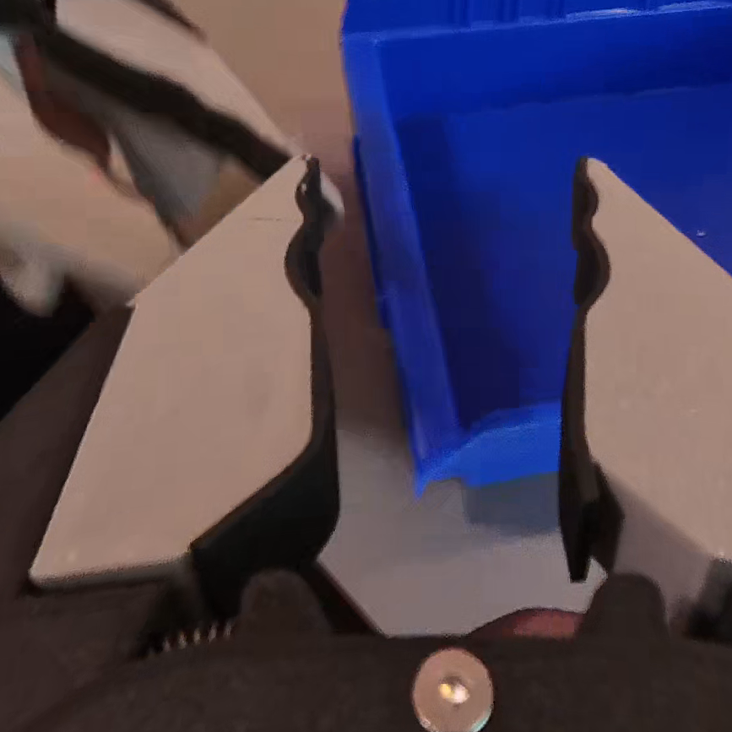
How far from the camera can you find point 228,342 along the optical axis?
0.090 metres

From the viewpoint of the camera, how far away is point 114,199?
0.507ft

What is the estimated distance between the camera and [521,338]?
10.96 inches

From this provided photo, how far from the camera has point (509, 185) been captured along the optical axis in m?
0.310

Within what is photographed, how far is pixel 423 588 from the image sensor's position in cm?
24.5

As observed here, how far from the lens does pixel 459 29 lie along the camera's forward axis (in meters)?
0.286

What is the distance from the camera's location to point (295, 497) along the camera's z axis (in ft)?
0.247

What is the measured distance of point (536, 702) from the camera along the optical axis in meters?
0.054

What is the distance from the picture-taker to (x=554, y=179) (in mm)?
310
